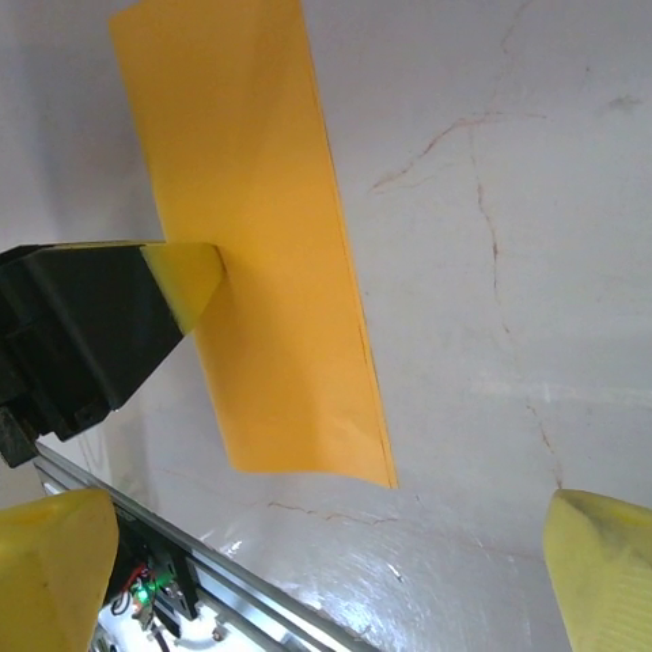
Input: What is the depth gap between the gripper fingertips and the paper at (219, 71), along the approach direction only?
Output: 153 millimeters
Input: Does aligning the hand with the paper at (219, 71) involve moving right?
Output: no
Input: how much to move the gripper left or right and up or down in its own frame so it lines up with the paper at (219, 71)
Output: 42 millimeters to the left, 68 millimeters up
